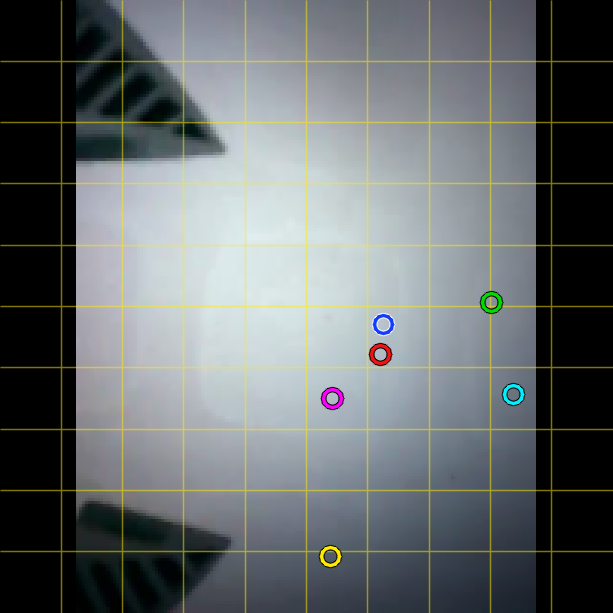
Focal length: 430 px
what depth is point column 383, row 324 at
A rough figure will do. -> The camera is 25cm from point column 383, row 324.
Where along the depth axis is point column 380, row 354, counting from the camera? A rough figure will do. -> Approximately 24cm.
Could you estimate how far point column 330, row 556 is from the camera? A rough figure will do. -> I'd estimate 24cm.
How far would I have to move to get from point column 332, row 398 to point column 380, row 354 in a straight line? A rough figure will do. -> About 4cm apart.
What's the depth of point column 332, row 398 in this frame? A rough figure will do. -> It's 24cm away.
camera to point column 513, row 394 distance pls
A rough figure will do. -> Its depth is about 24cm.
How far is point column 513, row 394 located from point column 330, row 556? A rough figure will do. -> It's about 13cm.
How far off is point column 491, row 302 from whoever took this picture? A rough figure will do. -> Estimated at 24cm.
